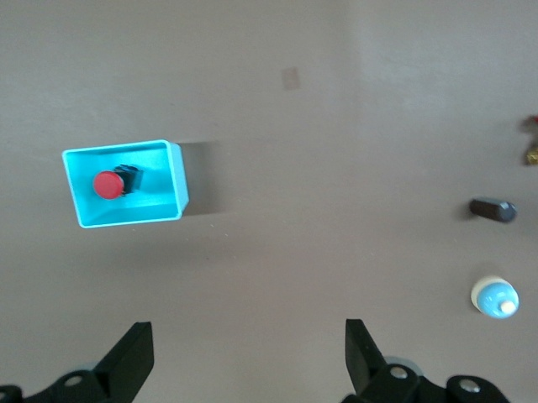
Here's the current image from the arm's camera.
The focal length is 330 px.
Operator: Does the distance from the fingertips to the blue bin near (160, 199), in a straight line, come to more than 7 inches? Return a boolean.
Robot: True
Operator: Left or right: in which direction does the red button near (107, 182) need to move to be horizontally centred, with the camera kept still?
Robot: Right
